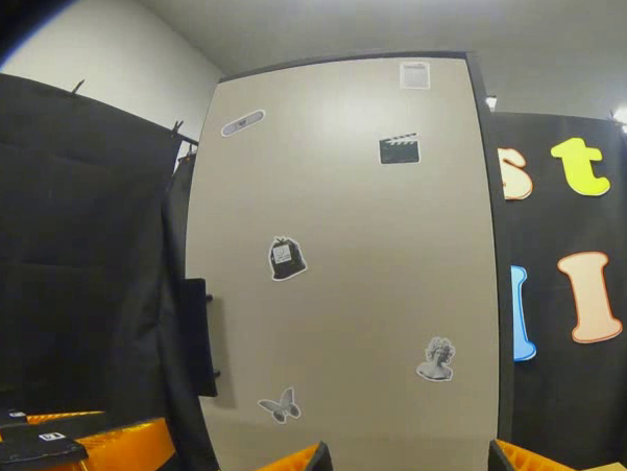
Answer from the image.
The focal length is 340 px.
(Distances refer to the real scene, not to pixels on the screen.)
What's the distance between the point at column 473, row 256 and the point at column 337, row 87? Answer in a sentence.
Taking depth into account, the point at column 473, row 256 and the point at column 337, row 87 are 29.6cm apart.
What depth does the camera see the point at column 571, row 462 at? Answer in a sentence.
Looking through the camera, the point at column 571, row 462 is about 47.3cm away.
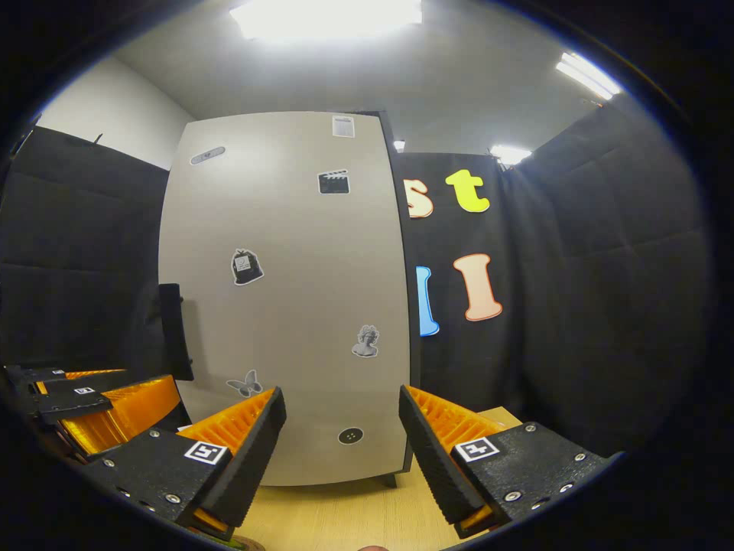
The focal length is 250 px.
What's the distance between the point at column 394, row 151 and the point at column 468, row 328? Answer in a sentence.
Taking depth into account, the point at column 394, row 151 and the point at column 468, row 328 are 76.1cm apart.
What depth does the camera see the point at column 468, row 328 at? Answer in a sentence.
Looking through the camera, the point at column 468, row 328 is about 85.9cm away.
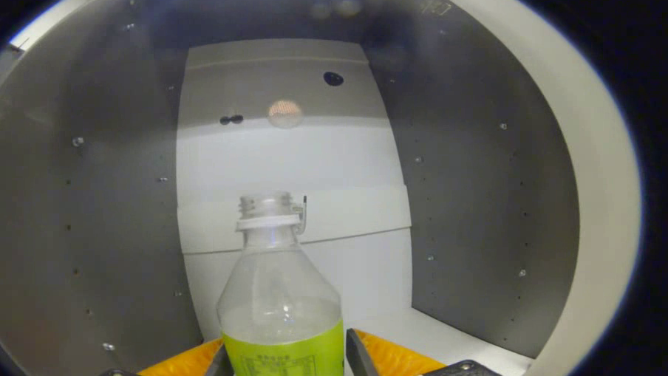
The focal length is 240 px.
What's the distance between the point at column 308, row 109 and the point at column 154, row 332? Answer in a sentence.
Taking depth into account, the point at column 308, row 109 and the point at column 154, row 332 are 43.5cm apart.
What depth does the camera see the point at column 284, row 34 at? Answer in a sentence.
Looking through the camera, the point at column 284, row 34 is about 41.5cm away.
